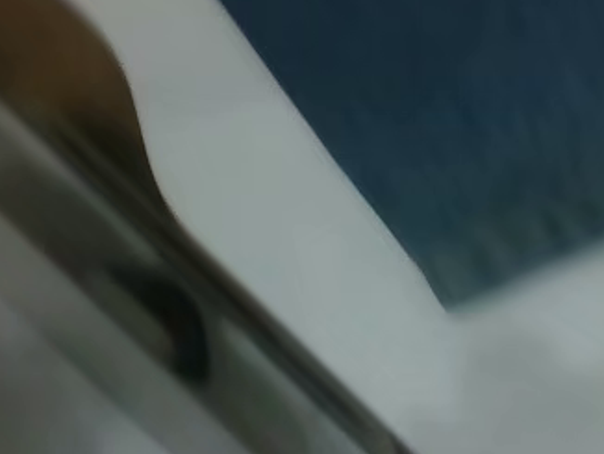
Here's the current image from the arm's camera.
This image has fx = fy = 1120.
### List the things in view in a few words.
dark blue fabric-like item, brown rounded object, white surface, gripper part

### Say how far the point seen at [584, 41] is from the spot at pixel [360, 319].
I'd say 10.5 cm.

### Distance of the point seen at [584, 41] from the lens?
The camera is 32.7 cm from the point seen at [584, 41].

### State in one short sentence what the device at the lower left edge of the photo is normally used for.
It is normally used for gripping and picking up objects.

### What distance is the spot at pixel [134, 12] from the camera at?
About 35.2 cm.

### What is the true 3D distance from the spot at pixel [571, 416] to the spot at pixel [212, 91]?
About 14.6 cm, straight-line.

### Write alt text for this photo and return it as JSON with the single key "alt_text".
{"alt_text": "Blurry close-up of a dark blue, fabric-like item on a white surface, with a brown rounded shape and part of a gripper at the left."}

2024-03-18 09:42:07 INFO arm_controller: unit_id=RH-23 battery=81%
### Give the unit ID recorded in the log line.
RH-23

